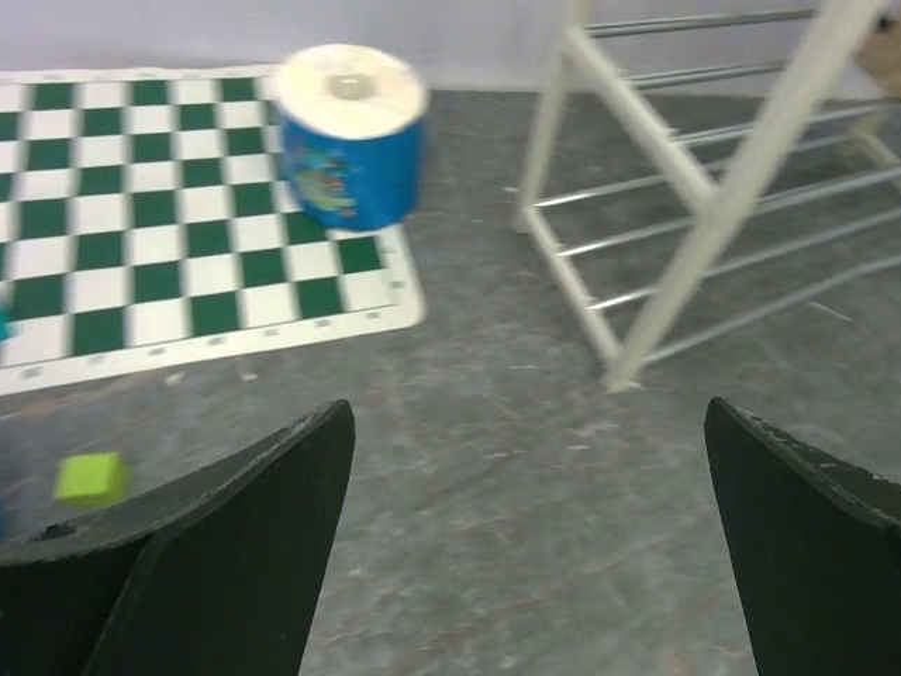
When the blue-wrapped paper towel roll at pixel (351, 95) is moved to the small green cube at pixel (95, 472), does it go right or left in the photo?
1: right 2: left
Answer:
2
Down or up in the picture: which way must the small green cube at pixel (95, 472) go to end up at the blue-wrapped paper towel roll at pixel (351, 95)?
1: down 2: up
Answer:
2
